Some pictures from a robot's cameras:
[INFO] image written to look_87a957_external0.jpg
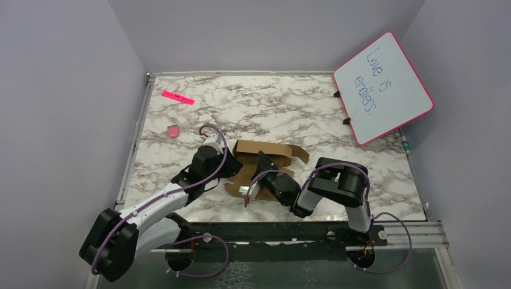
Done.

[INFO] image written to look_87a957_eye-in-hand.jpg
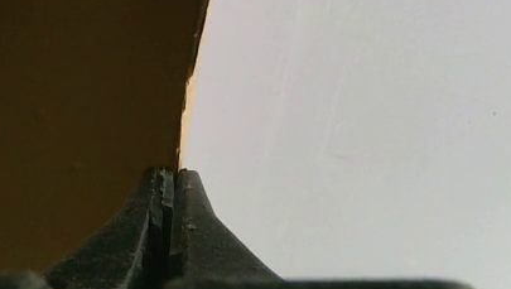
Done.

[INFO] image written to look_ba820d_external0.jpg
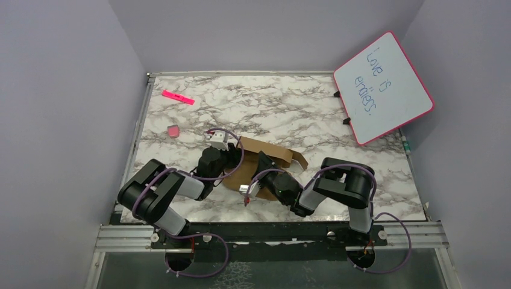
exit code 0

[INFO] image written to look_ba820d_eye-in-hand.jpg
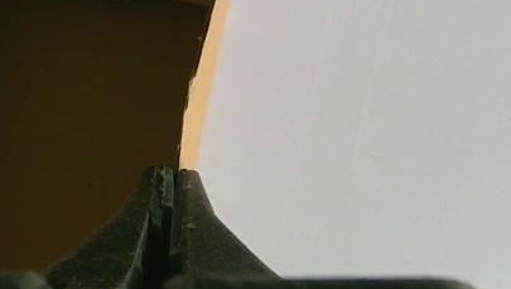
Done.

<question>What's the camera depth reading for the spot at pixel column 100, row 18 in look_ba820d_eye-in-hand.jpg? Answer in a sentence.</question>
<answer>It's roughly 19.0 cm from the lens.</answer>
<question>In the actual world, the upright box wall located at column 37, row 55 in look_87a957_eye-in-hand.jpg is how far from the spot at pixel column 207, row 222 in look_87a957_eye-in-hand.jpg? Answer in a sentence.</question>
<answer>It comes to 11.4 cm.</answer>
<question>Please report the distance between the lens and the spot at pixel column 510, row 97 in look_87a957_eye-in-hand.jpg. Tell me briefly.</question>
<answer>Roughly 67.2 cm.</answer>
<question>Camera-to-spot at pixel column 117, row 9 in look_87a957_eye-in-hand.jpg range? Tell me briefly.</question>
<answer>Depth: 17.8 cm.</answer>
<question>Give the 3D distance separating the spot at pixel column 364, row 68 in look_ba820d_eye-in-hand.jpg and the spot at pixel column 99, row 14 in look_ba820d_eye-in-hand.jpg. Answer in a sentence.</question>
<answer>My estimate is 49.8 cm.</answer>
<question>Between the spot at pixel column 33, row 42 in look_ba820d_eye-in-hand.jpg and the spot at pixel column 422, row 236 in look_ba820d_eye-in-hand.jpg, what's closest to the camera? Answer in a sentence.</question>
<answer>The spot at pixel column 33, row 42 in look_ba820d_eye-in-hand.jpg is nearer the lens.</answer>
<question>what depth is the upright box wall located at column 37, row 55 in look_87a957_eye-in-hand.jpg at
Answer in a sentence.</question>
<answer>The depth is 18.2 cm.</answer>
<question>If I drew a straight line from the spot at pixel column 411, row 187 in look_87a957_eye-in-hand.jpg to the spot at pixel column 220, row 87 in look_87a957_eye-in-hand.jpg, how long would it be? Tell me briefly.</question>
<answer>Close to 26.2 cm.</answer>
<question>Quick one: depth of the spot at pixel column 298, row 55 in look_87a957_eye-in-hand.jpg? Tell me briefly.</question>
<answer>Maybe 64.6 cm.</answer>
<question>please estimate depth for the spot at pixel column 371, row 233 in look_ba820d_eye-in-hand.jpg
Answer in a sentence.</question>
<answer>I'd estimate 70.2 cm.</answer>
